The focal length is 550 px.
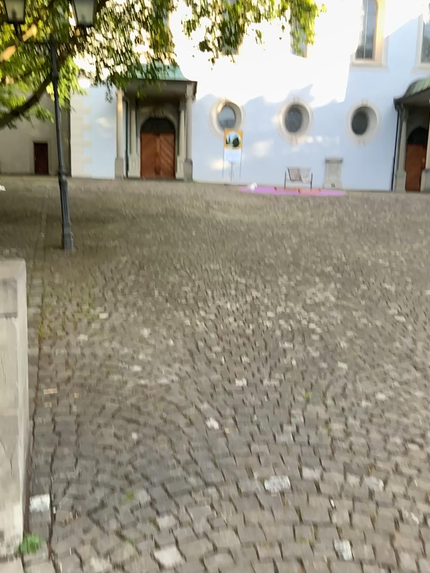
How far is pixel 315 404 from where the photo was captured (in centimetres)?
304

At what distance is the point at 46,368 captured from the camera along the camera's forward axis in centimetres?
345

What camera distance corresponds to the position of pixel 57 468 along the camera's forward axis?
231 centimetres

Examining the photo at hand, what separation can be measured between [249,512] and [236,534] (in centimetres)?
14

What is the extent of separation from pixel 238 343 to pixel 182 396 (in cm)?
105

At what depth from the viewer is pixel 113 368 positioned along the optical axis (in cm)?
350

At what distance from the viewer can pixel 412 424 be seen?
2.80 metres

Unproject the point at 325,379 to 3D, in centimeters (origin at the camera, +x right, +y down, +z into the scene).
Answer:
(69, 58, 340)

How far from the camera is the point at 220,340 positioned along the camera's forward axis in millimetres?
4112

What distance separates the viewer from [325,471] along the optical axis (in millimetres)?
2351

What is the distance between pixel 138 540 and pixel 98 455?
62 centimetres

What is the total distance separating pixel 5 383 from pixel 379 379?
2380mm

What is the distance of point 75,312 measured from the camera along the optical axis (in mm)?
4689

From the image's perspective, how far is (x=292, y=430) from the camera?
107 inches

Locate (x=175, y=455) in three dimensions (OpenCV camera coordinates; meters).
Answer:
(-0.18, 0.76, 2.45)

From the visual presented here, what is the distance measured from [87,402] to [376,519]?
64.4 inches

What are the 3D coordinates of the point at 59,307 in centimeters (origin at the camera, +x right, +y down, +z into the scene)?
(-135, 18, 478)
